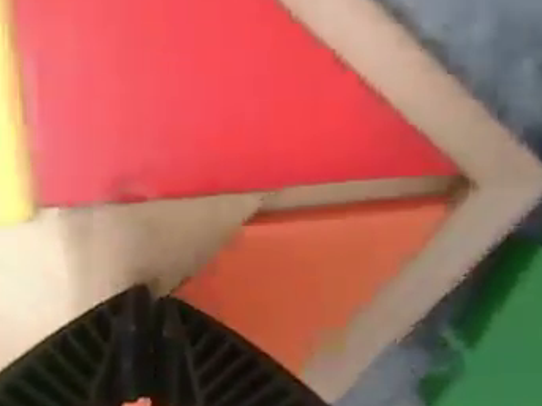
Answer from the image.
<question>the point at (168,349) or the point at (443,334) nearer to camera</question>
<answer>The point at (168,349)</answer>
<question>Which sits in front relative to the camera, the point at (413,86) or the point at (33,403)?</question>
<answer>The point at (33,403)</answer>
<question>the camera and the point at (185,283) more than 8 cm apart? Write 1 for yes and 0 for no.</question>
<answer>1</answer>
<question>What's the distance to the point at (482,299) from the camera position?</question>
<answer>About 13.6 cm</answer>
<question>How far is the point at (297,277) from the point at (443,334)?</question>
<answer>About 3.3 cm</answer>
<question>Depth to the point at (297,277), please.</question>
<answer>About 12.6 cm</answer>
